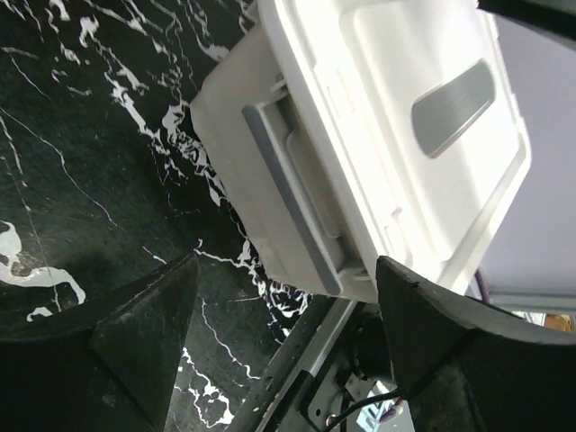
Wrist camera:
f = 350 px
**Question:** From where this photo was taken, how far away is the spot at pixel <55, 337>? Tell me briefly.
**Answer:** Depth: 6.2 cm.

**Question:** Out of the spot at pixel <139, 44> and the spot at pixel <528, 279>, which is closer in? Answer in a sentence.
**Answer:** It looks like the spot at pixel <139, 44> is nearer.

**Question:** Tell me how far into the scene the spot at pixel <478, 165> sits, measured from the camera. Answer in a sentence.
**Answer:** It's roughly 24.8 cm from the lens.

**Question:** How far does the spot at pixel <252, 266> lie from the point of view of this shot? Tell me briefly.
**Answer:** Around 30.4 cm.

